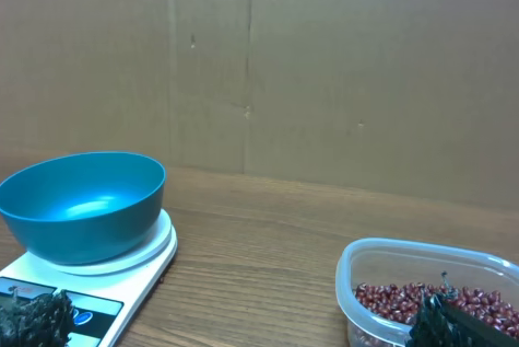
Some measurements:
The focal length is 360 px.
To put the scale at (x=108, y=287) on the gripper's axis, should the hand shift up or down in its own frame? Down
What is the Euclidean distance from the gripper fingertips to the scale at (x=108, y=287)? Around 0.28 metres
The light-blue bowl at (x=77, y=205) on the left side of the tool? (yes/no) Yes
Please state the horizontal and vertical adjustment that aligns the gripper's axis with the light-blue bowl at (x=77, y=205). Left by 0.21 metres; down by 0.13 metres
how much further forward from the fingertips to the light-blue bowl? Around 0.31 metres
